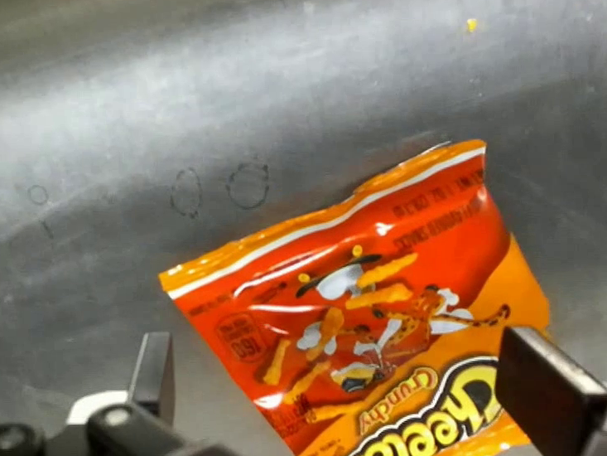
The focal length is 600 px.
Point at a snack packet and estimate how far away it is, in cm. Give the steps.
Pixel: (350, 308)
Edge pixels: (252, 400), (530, 272)
Apparent size = √((530 - 252)² + (400 - 272)²) = 306 px
Actual size ≈ 10.6 cm
Depth = focal length × actual size / apparent size = 600 × 10.6 / 306 = 20.8 cm
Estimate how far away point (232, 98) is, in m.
0.213
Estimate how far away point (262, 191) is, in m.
0.226
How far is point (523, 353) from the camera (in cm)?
14.5
